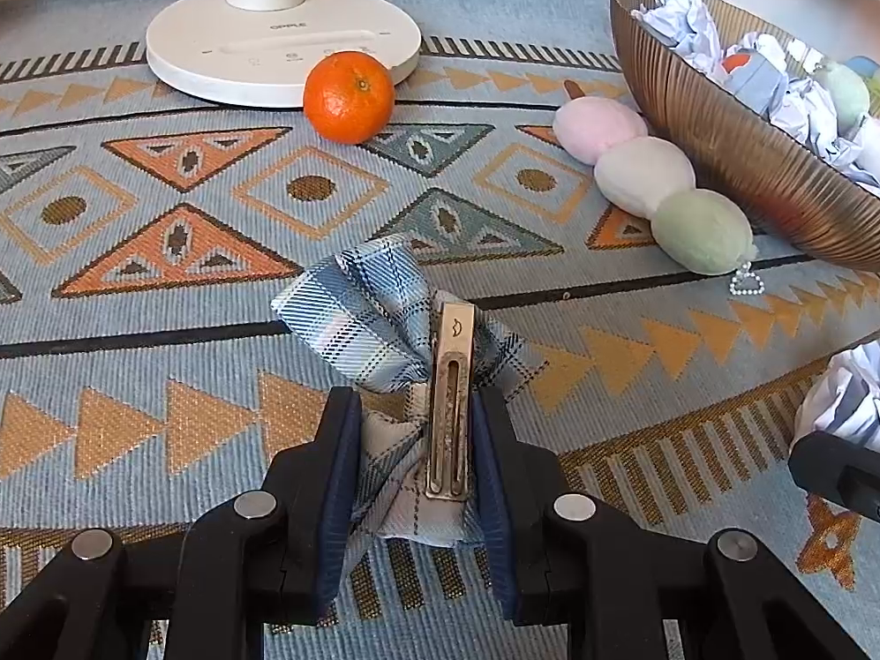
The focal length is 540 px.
The orange measures 4 cm across.
The metal hair clip appears at a camera distance of 13 cm.
Measured from the camera, the ribbed bronze bowl is 19 cm away.
Of the pair the orange and the white desk lamp, the one farther out is the white desk lamp.
